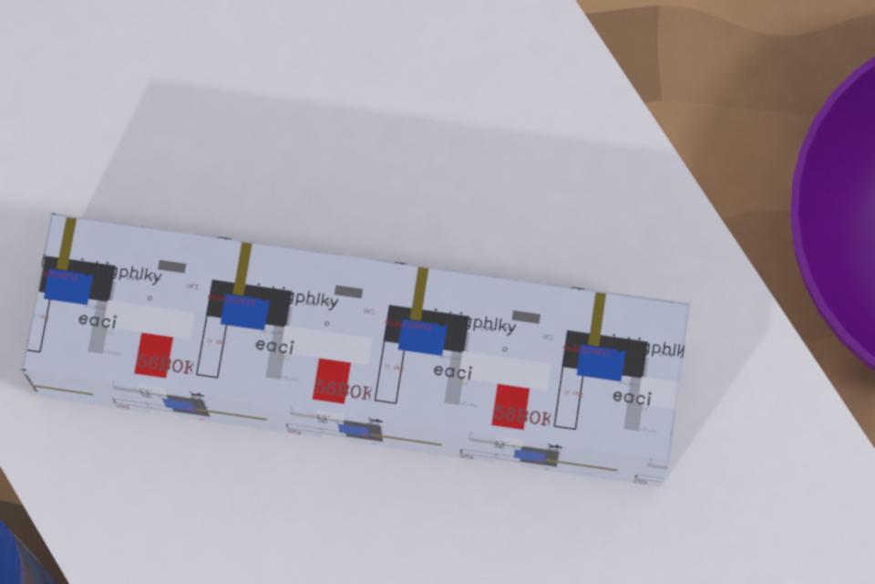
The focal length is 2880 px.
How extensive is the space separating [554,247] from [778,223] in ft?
1.07

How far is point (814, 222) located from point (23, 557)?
34.3 cm

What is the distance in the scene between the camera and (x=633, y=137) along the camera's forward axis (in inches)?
34.68

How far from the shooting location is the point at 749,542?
849 millimetres

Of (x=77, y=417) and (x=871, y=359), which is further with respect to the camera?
(x=871, y=359)

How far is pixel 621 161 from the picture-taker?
87.9 centimetres

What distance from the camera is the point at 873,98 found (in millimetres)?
1156

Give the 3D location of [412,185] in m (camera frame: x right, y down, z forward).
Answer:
(-0.008, -0.032, 0.878)

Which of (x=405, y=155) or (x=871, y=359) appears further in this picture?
(x=871, y=359)

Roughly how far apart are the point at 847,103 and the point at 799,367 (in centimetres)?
30.3

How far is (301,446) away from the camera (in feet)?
2.81

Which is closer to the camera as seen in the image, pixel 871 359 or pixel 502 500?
pixel 502 500

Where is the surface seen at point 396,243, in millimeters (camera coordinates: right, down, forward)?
(-12, -15, 873)

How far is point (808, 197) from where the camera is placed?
114.5 cm

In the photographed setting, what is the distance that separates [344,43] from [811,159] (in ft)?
1.01

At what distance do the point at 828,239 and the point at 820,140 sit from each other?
0.140ft

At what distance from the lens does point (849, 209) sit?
1169 millimetres

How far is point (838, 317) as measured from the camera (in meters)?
1.14

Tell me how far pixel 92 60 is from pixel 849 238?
395 mm

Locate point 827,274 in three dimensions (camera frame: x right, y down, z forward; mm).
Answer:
(156, -7, 1151)

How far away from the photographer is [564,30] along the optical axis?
890 mm
